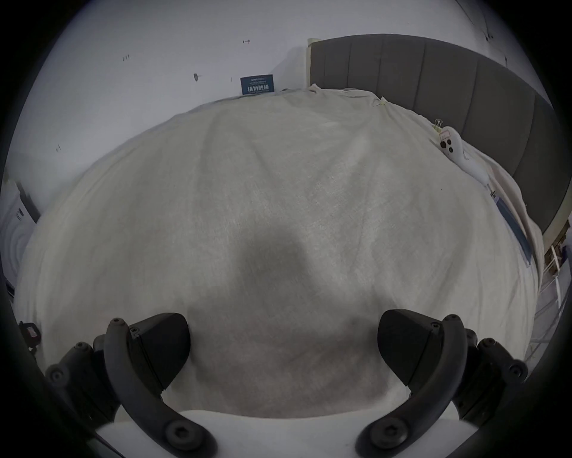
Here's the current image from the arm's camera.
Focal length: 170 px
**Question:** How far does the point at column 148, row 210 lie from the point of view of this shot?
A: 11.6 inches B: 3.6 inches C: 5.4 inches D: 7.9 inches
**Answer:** C

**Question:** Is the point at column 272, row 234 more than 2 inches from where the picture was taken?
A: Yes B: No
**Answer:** A

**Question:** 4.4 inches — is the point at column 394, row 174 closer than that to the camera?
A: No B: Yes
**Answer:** A

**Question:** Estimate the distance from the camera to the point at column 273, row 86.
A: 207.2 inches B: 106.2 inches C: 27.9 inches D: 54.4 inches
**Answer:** C

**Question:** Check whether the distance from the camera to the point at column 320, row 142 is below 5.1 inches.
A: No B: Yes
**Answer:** A

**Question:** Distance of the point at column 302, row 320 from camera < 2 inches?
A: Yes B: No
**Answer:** B

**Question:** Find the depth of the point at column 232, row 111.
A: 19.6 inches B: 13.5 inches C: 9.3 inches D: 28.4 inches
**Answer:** B

